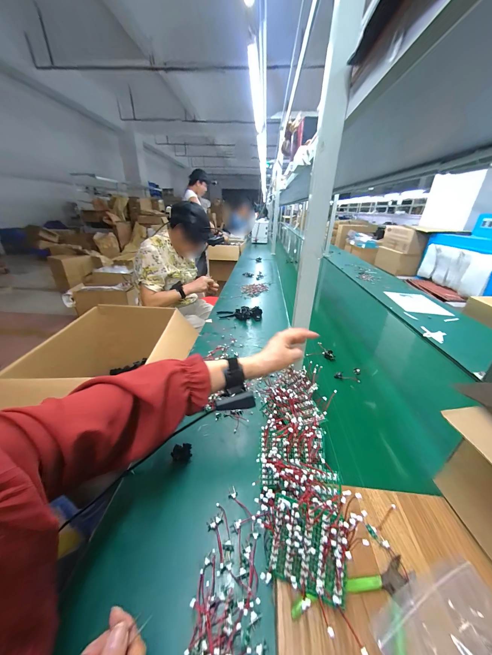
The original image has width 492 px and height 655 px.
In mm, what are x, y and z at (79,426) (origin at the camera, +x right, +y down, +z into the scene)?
(-176, 104, 244)

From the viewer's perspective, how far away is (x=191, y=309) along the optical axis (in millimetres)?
1423

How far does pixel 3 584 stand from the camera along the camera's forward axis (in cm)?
15.7

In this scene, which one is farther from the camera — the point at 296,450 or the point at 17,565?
the point at 296,450

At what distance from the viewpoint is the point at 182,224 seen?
1121 millimetres

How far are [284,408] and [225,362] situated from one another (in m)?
0.15

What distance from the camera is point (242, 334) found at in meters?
0.85

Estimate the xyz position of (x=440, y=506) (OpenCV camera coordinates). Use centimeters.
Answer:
(29.1, 26.8, 34.4)

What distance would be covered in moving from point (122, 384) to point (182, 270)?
104.1 centimetres

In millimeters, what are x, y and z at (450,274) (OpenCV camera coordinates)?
(1517, -394, 1706)

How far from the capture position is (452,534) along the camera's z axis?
313 millimetres

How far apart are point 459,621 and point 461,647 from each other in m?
0.04

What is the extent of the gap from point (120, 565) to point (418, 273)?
8.343ft

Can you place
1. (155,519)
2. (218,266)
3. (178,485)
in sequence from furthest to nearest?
(218,266) → (178,485) → (155,519)

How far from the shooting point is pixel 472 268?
153.8 cm

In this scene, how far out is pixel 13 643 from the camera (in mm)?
163

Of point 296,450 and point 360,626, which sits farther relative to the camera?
point 296,450

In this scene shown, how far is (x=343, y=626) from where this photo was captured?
9.66 inches

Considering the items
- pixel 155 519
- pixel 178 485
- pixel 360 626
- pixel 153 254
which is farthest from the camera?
pixel 153 254

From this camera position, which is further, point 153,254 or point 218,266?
point 218,266

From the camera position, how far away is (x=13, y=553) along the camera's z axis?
16.2cm

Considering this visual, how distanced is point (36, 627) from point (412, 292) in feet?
5.80

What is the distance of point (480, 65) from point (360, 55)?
3.280 ft
